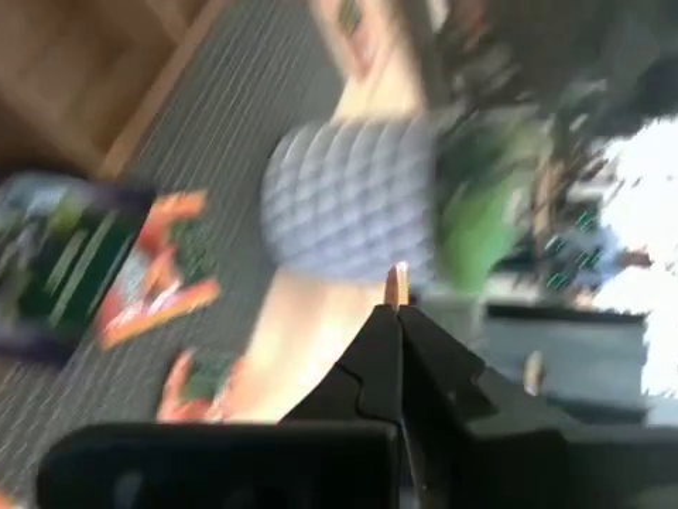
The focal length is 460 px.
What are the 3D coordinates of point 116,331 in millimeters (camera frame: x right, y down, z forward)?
(-113, 39, 233)

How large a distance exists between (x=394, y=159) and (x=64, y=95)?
0.19 meters

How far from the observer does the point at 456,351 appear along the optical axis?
7.6 cm

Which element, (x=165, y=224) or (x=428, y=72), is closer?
(x=165, y=224)

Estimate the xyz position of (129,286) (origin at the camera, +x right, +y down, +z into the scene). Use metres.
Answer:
(-0.109, 0.017, 0.237)

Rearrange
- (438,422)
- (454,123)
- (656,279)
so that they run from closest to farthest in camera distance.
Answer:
(438,422), (454,123), (656,279)

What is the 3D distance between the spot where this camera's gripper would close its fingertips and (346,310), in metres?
0.38

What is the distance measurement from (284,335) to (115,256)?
24.4 cm

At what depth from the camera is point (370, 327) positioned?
8.7 centimetres

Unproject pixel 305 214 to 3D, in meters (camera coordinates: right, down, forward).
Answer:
(-0.023, -0.028, 0.322)

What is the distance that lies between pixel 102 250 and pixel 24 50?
0.10 m

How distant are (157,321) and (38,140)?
0.402 feet

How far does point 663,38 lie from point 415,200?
0.15m

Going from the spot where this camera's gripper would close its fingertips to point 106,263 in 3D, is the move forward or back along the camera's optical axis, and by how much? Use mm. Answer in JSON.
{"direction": "forward", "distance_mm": 37}

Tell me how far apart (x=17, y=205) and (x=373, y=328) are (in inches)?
5.59

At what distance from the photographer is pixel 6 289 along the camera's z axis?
144 mm

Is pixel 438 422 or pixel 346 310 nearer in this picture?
pixel 438 422

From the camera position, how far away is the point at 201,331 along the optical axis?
0.29 metres

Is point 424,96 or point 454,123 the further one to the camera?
point 424,96

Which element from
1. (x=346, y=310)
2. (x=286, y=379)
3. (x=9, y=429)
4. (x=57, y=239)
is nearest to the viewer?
(x=57, y=239)

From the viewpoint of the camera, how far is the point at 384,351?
0.250 feet

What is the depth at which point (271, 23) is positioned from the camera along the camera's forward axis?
0.34 meters

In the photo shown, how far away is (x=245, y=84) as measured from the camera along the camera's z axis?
32.0cm

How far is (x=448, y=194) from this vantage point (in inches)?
11.40

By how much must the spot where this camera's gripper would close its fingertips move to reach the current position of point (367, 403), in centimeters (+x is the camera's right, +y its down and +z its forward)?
(-0.7, 0.1, -4.7)

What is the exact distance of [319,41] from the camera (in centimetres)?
40.6

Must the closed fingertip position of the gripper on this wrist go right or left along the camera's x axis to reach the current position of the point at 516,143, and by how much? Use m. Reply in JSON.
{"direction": "right", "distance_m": 0.108}
